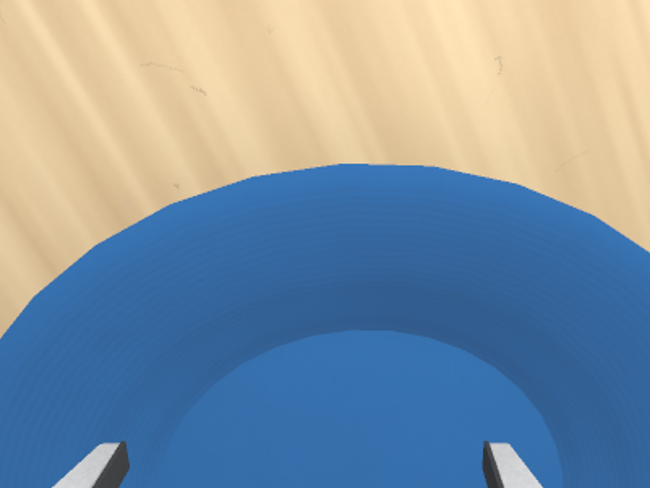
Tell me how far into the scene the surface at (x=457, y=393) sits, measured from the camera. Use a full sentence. From where the picture was taken, the surface at (x=457, y=393) is about 11.1 centimetres away.
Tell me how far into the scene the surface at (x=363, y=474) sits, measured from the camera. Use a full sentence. From where the picture was taken, the surface at (x=363, y=474) is about 11.7 centimetres away.
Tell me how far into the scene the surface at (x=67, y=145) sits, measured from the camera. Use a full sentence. From where the picture was taken, the surface at (x=67, y=145) is about 10.2 centimetres away.
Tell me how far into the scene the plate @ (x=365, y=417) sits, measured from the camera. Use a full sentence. From where the picture was taken, the plate @ (x=365, y=417) is about 11.3 centimetres away.
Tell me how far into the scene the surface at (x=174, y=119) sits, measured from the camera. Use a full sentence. From where the picture was taken, the surface at (x=174, y=119) is about 10.1 centimetres away.
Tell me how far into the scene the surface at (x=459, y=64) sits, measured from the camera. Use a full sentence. From where the picture was taken, the surface at (x=459, y=64) is about 9.8 centimetres away.
